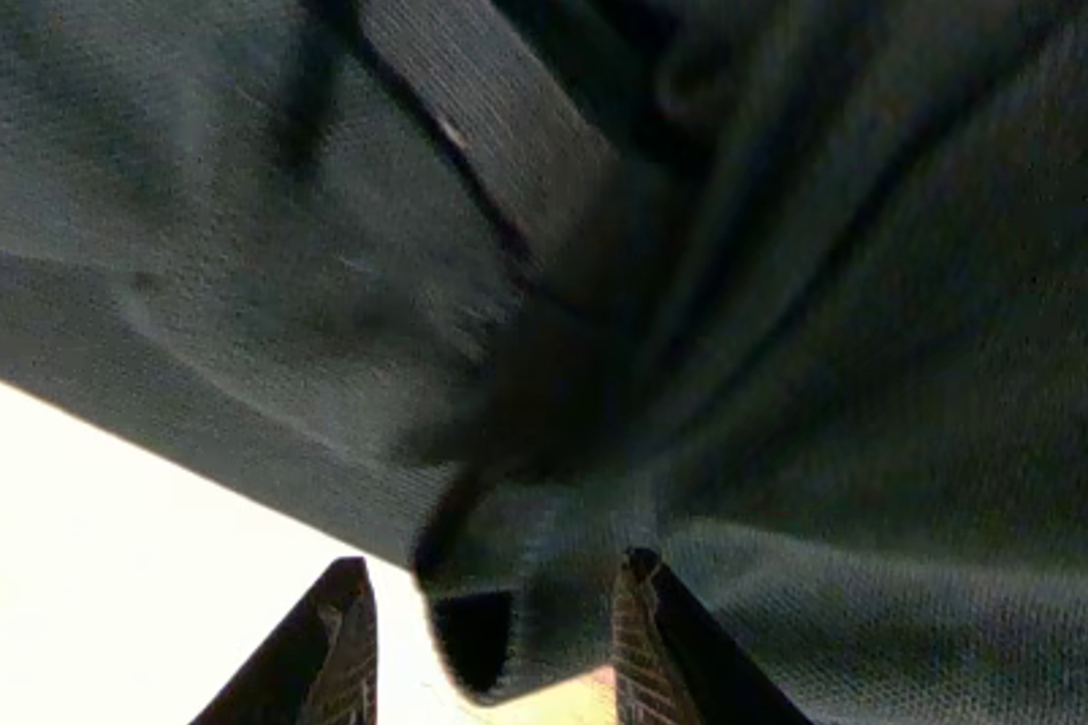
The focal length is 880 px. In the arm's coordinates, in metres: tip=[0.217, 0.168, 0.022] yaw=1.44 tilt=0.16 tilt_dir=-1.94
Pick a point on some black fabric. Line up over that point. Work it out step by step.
Black fabric: at (253, 82)
Going straight down, the gripper lands at: (508, 530)
Offset right in the picture ≈ -0.023 m
Offset up in the picture ≈ 0.055 m
Picture right, in the arm's axes = (cos(yaw), sin(yaw)) = (cos(1.44), sin(1.44)) = (0.130, 0.991)
Picture up, in the arm's axes = (-sin(yaw), cos(yaw)) = (-0.991, 0.130)
Move = offset right × picture right + offset up × picture up = -0.023 × (0.130, 0.991) + 0.055 × (-0.991, 0.130) = (-0.057, -0.016) m
New position = tip + move = (0.217, 0.168) + (-0.057, -0.016) = (0.160, 0.152) m
Distance to move = √((-0.057)² + (-0.016)²) = 0.059 m
Lined up before the move (within 0.02 m)? 0.059 ≥ 0.02, so no
